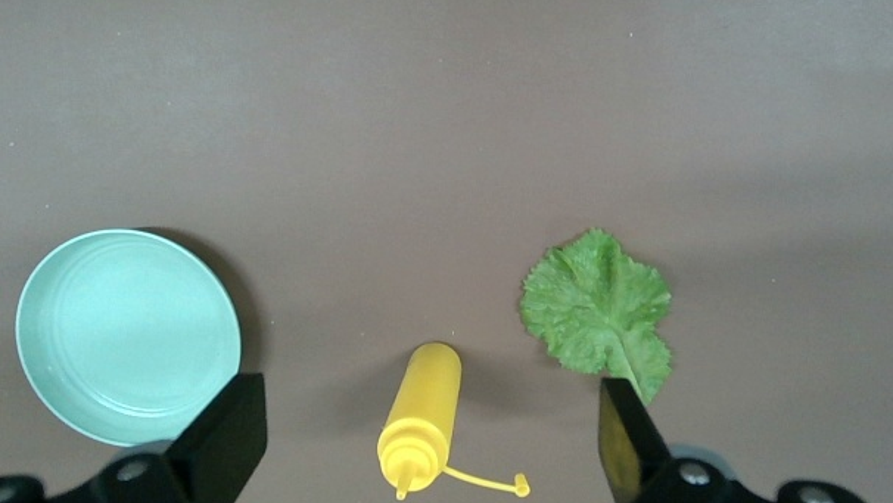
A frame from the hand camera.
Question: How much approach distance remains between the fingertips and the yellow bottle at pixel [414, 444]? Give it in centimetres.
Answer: about 18.6 cm

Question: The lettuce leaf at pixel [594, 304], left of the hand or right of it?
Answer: right

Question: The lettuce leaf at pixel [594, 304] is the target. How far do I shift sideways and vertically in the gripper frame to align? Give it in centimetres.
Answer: 11.5 cm to the right / 8.1 cm down

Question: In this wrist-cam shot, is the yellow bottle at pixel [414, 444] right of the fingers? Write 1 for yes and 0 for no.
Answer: 0

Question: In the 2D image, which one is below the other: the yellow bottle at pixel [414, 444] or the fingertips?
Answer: the yellow bottle at pixel [414, 444]

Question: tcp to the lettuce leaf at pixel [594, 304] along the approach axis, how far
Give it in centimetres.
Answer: about 31.3 cm

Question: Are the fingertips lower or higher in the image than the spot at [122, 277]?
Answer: lower

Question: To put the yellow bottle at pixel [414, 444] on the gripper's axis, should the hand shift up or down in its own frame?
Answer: down

